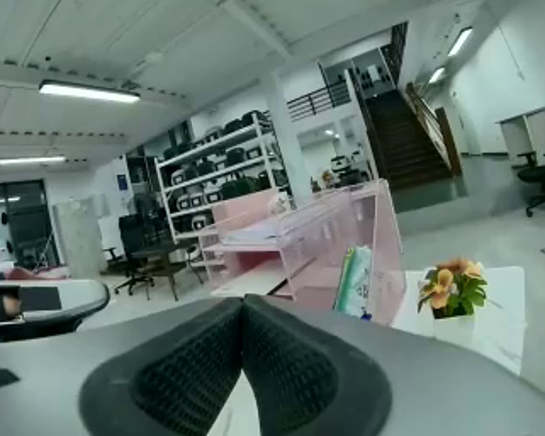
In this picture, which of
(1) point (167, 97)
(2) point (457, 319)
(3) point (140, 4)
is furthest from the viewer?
(1) point (167, 97)

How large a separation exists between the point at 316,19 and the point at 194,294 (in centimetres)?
376.6

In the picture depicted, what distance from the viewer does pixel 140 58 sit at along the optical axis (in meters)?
2.36

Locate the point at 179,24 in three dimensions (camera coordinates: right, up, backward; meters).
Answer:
(-0.934, 1.940, -2.016)

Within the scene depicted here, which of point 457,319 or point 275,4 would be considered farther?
point 275,4

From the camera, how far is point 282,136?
3376 millimetres

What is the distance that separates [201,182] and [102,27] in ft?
8.17

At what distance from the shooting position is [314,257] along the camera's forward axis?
0.49 metres

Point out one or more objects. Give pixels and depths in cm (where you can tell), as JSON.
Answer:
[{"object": "flower pot", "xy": [452, 290], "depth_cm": 38.0}, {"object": "white desk", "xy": [505, 301]}, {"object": "pink desk organizer", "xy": [304, 233], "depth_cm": 47.8}]

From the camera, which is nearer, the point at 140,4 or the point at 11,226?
the point at 140,4

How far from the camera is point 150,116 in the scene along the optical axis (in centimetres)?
409.7

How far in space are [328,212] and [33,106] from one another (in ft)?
13.26

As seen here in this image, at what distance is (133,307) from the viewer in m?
3.03

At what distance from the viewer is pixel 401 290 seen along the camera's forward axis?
0.58 meters

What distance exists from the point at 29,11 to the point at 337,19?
3385mm

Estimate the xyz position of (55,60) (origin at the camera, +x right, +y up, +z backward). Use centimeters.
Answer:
(-227.2, 155.8, -178.5)

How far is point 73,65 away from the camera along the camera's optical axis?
2000 millimetres

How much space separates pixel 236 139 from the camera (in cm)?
339.9
